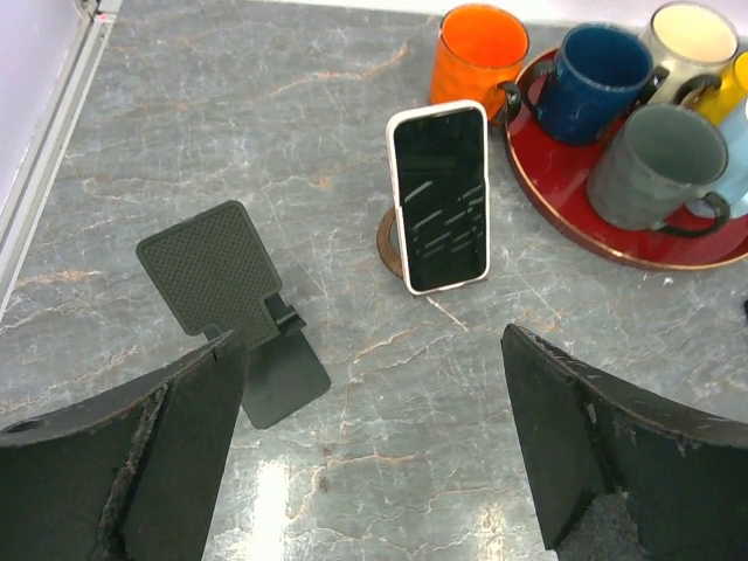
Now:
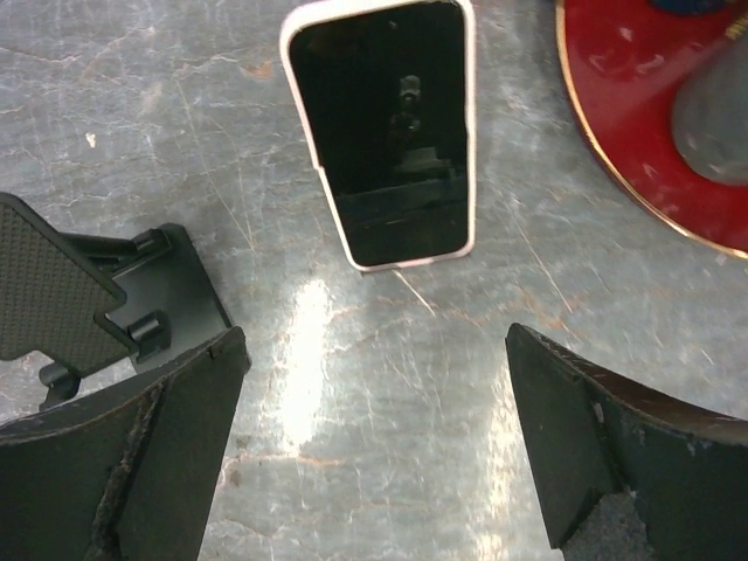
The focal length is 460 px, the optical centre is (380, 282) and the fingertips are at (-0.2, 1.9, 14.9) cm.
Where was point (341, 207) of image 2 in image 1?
[408, 237]
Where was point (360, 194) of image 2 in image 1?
[420, 228]
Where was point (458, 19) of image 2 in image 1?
[478, 118]
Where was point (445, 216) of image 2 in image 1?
[472, 246]
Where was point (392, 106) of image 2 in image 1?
[441, 172]
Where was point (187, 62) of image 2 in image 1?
[271, 180]
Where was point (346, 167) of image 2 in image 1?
[413, 208]
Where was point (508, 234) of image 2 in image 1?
[506, 272]
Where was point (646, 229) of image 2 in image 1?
[594, 262]
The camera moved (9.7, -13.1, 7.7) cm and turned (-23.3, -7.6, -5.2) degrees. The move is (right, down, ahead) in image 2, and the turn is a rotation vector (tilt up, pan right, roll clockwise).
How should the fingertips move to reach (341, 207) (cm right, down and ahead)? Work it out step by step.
Match in image 1: (408, 237)
Lens distortion: small
Corrected for the turn = (408, 237) rotated by (23.3, 7.6, 5.2) degrees = (493, 32)
Disparity in y = 32 − 207 = -175 px
Pixels from centre = 32 − 282 = -250 px
Depth = (focal length × move down − pixels from centre × move ahead) ÷ disparity = (460 × (-13.1) − (-250) × 7.7) ÷ (-175) = (-6026 − (-1925)) ÷ (-175) = -4101 ÷ (-175) = 23.4 cm
Right of the camera = (x − centre x) × depth ÷ focal length = (341 − 380) × 23.4 ÷ 460 = -2.0 cm
Down from the camera = (y − centre y) × depth ÷ focal length = (207 − 282) × 23.4 ÷ 460 = -3.8 cm
From the fingertips = (right, down, depth) − fingertips = (-2.0, -3.8, 23.4) − (-0.2, 1.9, 14.9) = (-1.8, -5.7, 8.5) cm
Would the fingertips close on that exact spot? no
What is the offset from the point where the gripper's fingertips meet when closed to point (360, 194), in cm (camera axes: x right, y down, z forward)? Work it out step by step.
Match in image 1: (420, 228)
Lens distortion: small
Corrected for the turn = (420, 228) rotated by (23.3, 7.6, 5.2) degrees = (509, 20)
Disparity in y = 20 − 194 = -174 px
Pixels from centre = 20 − 282 = -262 px
Depth = (focal length × move down − pixels from centre × move ahead) ÷ disparity = (460 × (-13.1) − (-262) × 7.7) ÷ (-174) = (-6026 − (-2017.4)) ÷ (-174) = -4008.6 ÷ (-174) = 23.0 cm
Right of the camera = (x − centre x) × depth ÷ focal length = (360 − 380) × 23.0 ÷ 460 = -1.0 cm
Down from the camera = (y − centre y) × depth ÷ focal length = (194 − 282) × 23.0 ÷ 460 = -4.4 cm
From the fingertips = (right, down, depth) − fingertips = (-1.0, -4.4, 23.0) − (-0.2, 1.9, 14.9) = (-0.8, -6.3, 8.1) cm
Would the fingertips close on that exact spot? no
